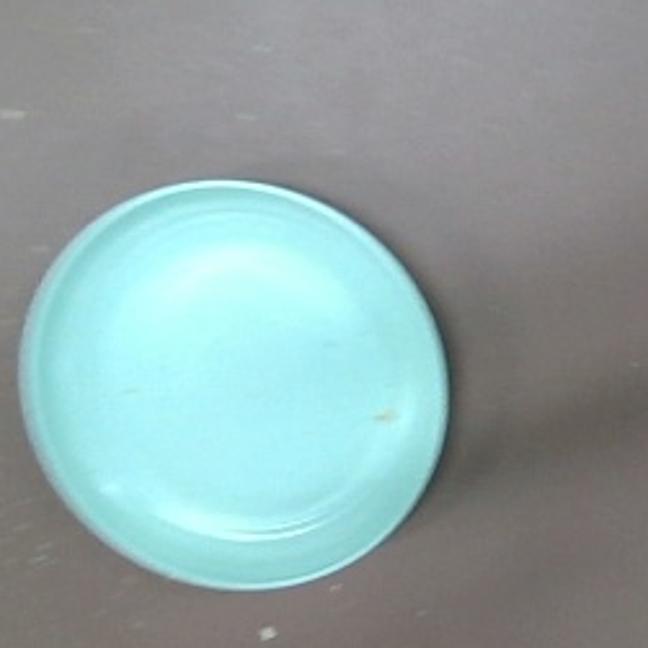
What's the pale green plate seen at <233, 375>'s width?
7.9 inches

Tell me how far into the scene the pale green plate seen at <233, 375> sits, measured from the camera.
18.9 inches

